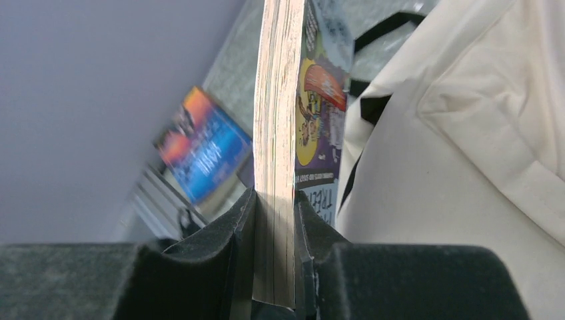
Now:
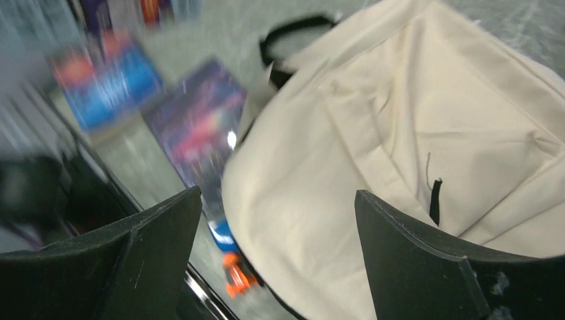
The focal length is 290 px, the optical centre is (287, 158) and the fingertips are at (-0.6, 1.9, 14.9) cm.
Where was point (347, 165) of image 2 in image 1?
[493, 197]
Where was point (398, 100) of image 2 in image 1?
[544, 91]
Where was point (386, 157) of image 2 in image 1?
[551, 175]
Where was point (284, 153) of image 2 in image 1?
[403, 201]
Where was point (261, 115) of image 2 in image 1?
[362, 156]
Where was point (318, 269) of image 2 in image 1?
out of view
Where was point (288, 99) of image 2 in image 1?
[390, 132]
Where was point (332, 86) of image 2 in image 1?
[441, 100]
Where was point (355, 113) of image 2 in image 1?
[485, 127]
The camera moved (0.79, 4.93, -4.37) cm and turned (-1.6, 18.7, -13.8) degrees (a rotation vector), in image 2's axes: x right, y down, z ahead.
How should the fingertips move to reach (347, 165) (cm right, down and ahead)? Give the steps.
Same point in image 1: (493, 197)
Lens distortion: small
Without the rotation = (493, 197) rotated by (1.6, -18.7, 13.8) degrees = (363, 214)
Parallax in y = 214 - 165 = 49 px
Pixels from centre = 214 - 158 = 56 px
Depth = (focal length * move down - pixels from centre * move ahead) / parallax = (290 * 4.93 - 56 * (-4.37)) / 49 = (1429.7 - (-244.72)) / 49 = 1674.42 / 49 = 34.2 cm
Right of the camera = (x - centre x) * depth / focal length = (347 - 287) * 34.2 / 290 = 7.1 cm
Down from the camera = (y - centre y) * depth / focal length = (165 - 158) * 34.2 / 290 = 0.8 cm
From the fingertips = (right, down, depth) - fingertips = (7.1, 0.8, 34.2) - (-0.6, 1.9, 14.9) = (7.7, -1.1, 19.3) cm
Would closing now pinch that exact spot? no
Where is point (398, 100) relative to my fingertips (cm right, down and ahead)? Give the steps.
Same point in image 1: (544, 91)
Lens distortion: small
Without the rotation = (544, 91) rotated by (1.6, -18.7, 13.8) degrees = (418, 138)
Parallax in y = 138 - 100 = 38 px
Pixels from centre = 138 - 158 = -20 px
Depth = (focal length * move down - pixels from centre * move ahead) / parallax = (290 * 4.93 - (-20) * (-4.37)) / 38 = (1429.7 - 87.4) / 38 = 1342.3 / 38 = 35.3 cm
Right of the camera = (x - centre x) * depth / focal length = (398 - 287) * 35.3 / 290 = 13.5 cm
Down from the camera = (y - centre y) * depth / focal length = (100 - 158) * 35.3 / 290 = -7.1 cm
From the fingertips = (right, down, depth) - fingertips = (13.5, -7.1, 35.3) - (-0.6, 1.9, 14.9) = (14.1, -9.0, 20.4) cm
Would closing now pinch that exact spot? no
